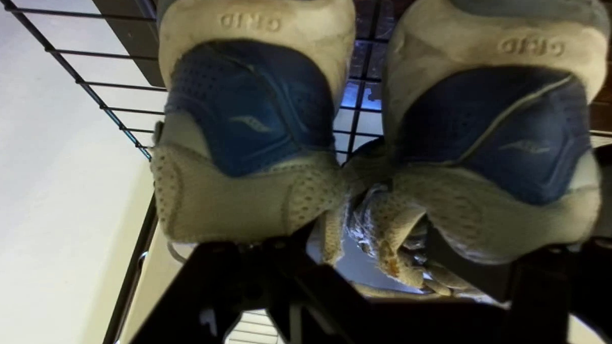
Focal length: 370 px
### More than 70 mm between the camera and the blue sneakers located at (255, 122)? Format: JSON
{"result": true}

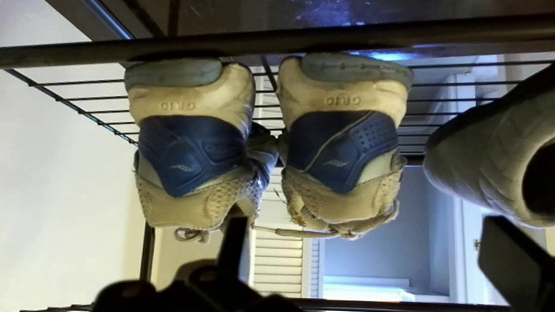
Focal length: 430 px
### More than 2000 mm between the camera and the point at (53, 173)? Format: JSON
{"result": false}

